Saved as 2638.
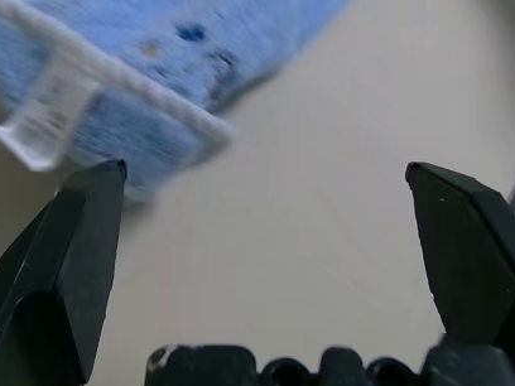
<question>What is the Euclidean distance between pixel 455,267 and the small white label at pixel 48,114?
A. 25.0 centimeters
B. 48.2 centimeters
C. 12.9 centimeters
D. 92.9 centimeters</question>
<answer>C.</answer>
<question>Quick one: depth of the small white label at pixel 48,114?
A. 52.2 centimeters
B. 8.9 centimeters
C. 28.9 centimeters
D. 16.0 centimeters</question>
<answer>D.</answer>
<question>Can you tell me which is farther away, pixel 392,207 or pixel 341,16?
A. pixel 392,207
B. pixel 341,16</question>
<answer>B.</answer>
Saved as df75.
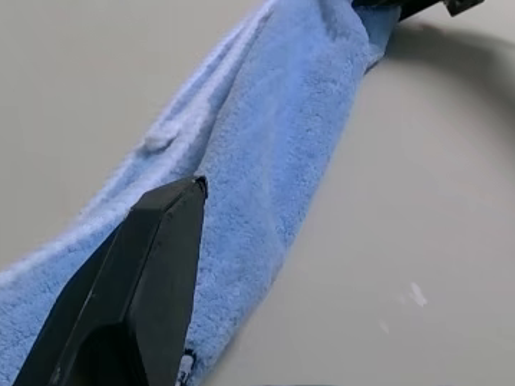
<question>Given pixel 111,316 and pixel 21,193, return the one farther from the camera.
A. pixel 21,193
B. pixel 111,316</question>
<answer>A.</answer>
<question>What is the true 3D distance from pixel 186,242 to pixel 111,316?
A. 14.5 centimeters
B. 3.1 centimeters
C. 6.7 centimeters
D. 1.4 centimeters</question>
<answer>B.</answer>
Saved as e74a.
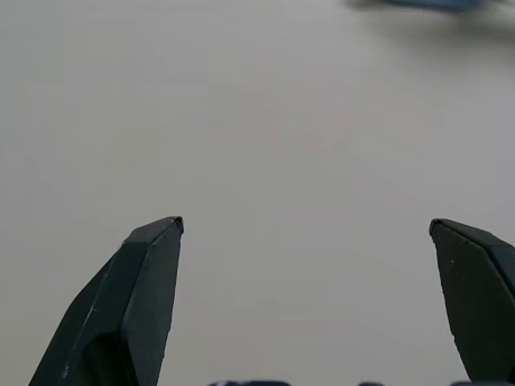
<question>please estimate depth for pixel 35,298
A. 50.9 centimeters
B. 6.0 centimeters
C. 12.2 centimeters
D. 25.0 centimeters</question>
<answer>D.</answer>
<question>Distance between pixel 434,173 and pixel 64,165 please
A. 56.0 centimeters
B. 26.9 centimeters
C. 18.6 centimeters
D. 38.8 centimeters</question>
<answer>B.</answer>
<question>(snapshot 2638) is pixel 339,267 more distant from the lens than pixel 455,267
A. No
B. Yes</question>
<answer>B.</answer>
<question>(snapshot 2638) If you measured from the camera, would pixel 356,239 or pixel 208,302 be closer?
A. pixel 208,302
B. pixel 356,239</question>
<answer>A.</answer>
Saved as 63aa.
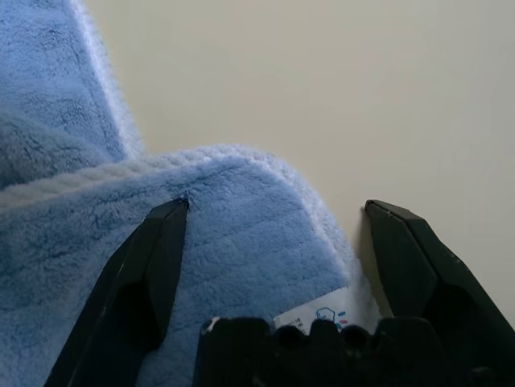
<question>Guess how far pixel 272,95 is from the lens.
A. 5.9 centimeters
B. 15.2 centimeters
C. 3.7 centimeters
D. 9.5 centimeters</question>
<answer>B.</answer>
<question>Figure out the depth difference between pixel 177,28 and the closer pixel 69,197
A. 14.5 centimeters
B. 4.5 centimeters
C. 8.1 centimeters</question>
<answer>B.</answer>
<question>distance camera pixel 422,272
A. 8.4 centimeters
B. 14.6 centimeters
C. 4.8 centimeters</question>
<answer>A.</answer>
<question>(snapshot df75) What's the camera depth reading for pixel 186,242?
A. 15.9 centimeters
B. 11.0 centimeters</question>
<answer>B.</answer>
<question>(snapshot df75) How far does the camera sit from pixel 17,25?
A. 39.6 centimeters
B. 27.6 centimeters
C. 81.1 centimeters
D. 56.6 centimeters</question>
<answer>A.</answer>
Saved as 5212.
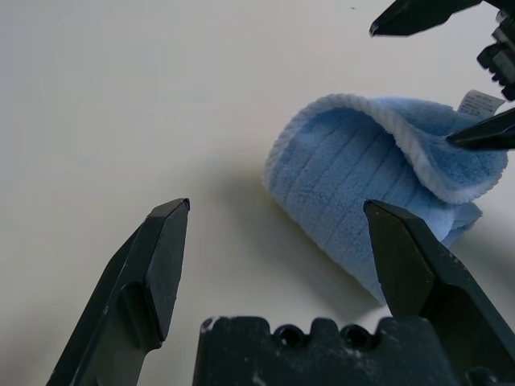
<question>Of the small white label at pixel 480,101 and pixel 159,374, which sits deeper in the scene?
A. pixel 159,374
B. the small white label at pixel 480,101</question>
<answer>B.</answer>
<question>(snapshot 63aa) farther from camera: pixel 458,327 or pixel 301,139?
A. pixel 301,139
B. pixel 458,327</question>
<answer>A.</answer>
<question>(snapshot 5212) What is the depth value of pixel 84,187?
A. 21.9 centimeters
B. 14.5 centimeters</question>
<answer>A.</answer>
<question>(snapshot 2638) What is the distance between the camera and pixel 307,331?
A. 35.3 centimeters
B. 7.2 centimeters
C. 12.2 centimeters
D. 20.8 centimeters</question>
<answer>D.</answer>
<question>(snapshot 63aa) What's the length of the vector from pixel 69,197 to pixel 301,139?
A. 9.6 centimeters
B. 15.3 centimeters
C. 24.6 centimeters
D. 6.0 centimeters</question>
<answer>A.</answer>
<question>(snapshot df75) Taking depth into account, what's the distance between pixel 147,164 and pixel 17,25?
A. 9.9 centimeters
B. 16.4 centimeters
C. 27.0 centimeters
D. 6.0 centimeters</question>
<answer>B.</answer>
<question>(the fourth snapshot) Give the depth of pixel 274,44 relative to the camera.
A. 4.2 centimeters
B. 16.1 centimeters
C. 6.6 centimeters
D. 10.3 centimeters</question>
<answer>B.</answer>
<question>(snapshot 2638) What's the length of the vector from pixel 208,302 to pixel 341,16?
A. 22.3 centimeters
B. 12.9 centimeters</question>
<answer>A.</answer>
